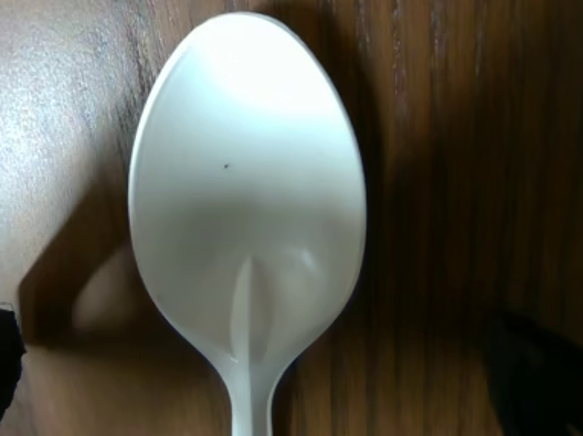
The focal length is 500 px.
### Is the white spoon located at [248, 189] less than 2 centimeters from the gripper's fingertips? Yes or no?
no

